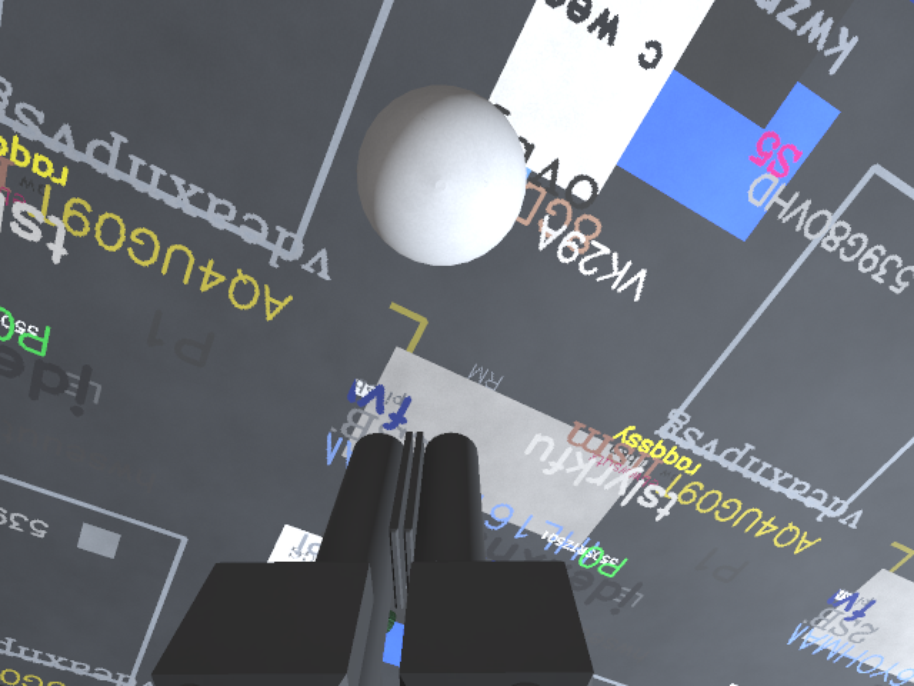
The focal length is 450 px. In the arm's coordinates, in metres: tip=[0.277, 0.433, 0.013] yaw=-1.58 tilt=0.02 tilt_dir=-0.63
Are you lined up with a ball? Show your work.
Ball: at (442, 175)
Going straight down, the gripper lands at: (431, 324)
Error right in the picture ~ 0.006 m
Error up in the picture ~ 0.067 m
Picture right, in the arm's axes = (cos(yaw), sin(yaw)) = (cos(-1.58), sin(-1.58)) = (-0.009, -1.000)
Picture up, in the arm's axes = (-sin(yaw), cos(yaw)) = (1.000, -0.009)
Move = error right * picture right + error up * picture up = 0.006 * (-0.009, -1.000) + 0.067 * (1.000, -0.009) = (0.067, -0.007) m
Target = tip + move = (0.277, 0.433) + (0.067, -0.007) = (0.344, 0.426) m
Length of the move = sqrt(0.067**2 + (-0.007)**2) = 0.067 m
Lined up (within 0.02 m)? 0.067 >= 0.02, so no
